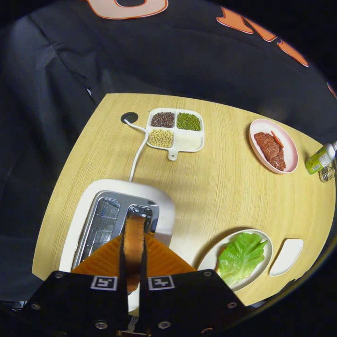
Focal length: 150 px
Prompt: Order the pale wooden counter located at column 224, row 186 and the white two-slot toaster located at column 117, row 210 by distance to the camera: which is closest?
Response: The white two-slot toaster

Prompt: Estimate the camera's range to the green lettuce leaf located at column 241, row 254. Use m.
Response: About 0.262 m

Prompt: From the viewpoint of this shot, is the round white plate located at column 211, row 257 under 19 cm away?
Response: No

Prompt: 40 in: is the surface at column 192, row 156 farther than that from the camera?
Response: No

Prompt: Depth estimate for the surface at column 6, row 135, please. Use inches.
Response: About 13.6 in

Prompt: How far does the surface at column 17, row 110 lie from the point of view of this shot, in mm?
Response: About 371 mm

